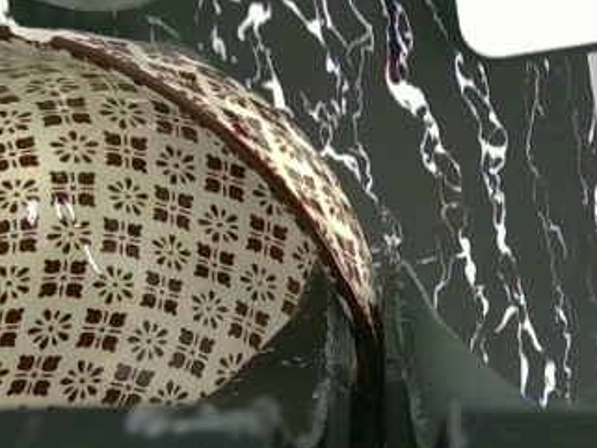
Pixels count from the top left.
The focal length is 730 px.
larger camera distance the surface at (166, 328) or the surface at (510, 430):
the surface at (166, 328)
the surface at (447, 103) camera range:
42.3 centimetres
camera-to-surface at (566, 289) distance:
49.3 centimetres
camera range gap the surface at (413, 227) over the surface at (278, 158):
29.9 centimetres
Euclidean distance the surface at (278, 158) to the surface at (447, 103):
32.9 centimetres
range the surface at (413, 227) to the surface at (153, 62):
30.9 centimetres
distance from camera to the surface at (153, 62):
11.7 centimetres
